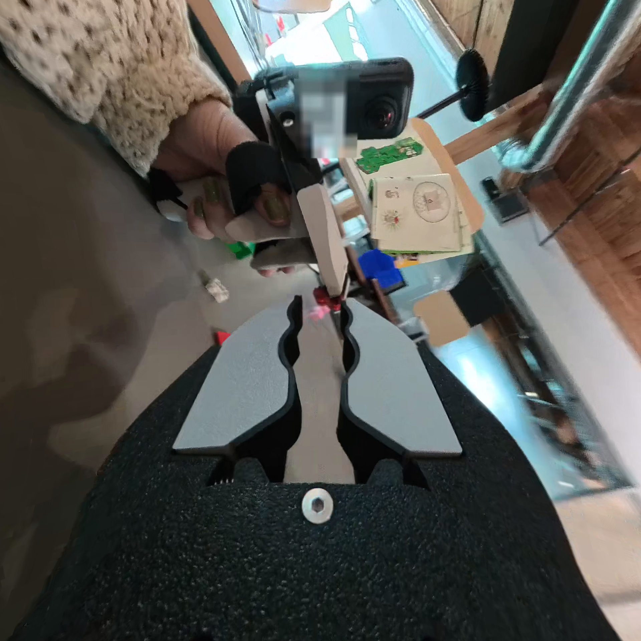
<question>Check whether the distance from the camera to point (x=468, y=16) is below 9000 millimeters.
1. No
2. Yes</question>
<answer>2</answer>
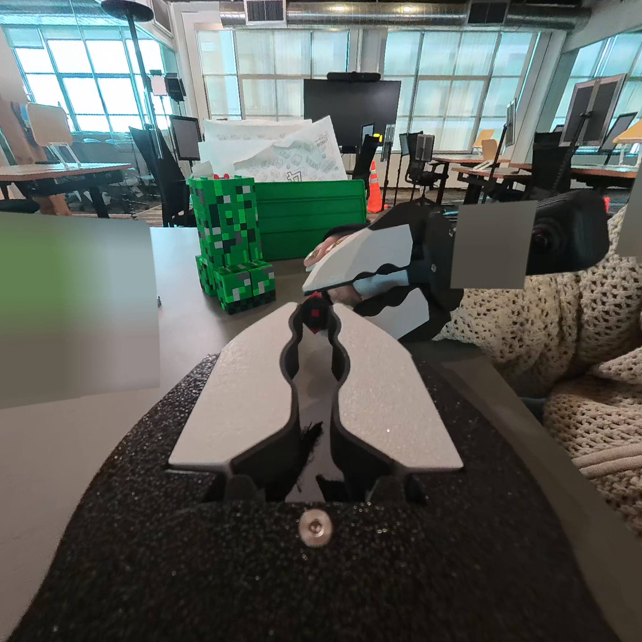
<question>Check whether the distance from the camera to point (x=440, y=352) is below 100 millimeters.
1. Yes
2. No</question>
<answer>2</answer>
